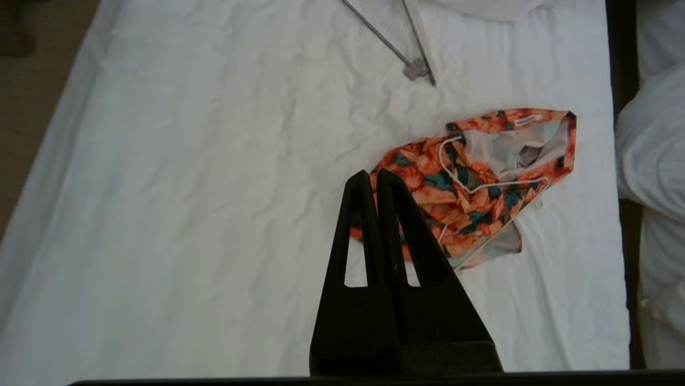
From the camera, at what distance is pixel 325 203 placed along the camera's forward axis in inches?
24.82

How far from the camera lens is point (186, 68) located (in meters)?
0.618

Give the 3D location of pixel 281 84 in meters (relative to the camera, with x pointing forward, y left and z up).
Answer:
(0.667, 0.119, 0.214)

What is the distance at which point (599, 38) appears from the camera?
95.5cm

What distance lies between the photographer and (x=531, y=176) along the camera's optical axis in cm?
72.2

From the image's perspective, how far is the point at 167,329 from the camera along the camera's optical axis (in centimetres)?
50.3

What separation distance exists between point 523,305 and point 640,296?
0.784 m

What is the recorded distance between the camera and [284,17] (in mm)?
702

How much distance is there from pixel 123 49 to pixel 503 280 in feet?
2.673

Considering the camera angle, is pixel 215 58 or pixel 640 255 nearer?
pixel 215 58

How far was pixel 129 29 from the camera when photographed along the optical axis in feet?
1.980

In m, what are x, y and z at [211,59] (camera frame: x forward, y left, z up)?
(0.636, 0.242, 0.250)

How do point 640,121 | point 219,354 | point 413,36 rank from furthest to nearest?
1. point 640,121
2. point 413,36
3. point 219,354

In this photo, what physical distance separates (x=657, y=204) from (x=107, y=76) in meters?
1.520

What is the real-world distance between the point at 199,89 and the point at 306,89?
196mm

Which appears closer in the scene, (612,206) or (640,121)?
(612,206)

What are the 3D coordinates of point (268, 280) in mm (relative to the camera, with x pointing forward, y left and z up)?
(566, 122, -137)

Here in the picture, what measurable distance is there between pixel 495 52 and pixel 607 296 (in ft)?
1.991

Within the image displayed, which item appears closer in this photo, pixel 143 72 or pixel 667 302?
pixel 143 72

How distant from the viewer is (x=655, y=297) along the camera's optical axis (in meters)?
1.067

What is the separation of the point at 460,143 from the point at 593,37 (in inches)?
24.58

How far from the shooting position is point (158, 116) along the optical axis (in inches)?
23.00

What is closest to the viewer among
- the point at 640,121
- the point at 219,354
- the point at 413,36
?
the point at 219,354
